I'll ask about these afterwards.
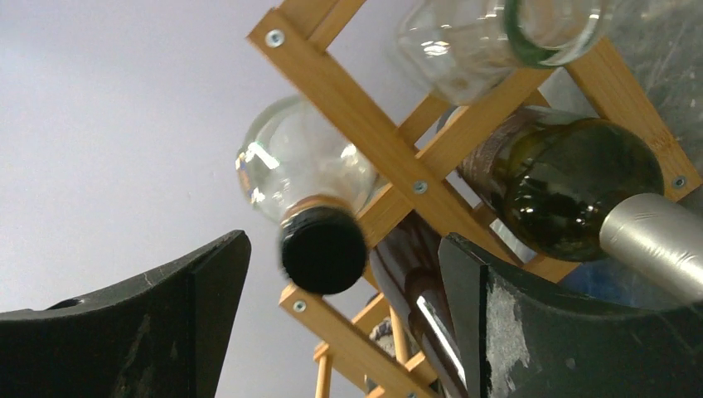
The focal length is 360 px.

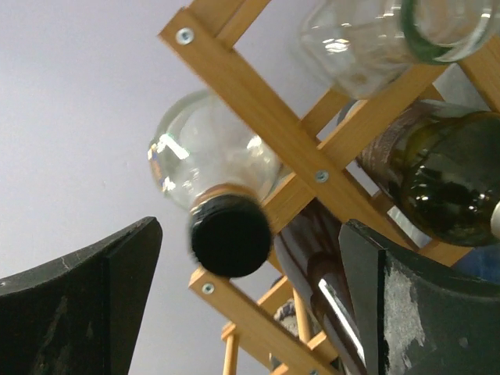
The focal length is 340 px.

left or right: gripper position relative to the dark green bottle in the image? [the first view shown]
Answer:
Left.
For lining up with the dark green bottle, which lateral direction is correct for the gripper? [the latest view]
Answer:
Right.
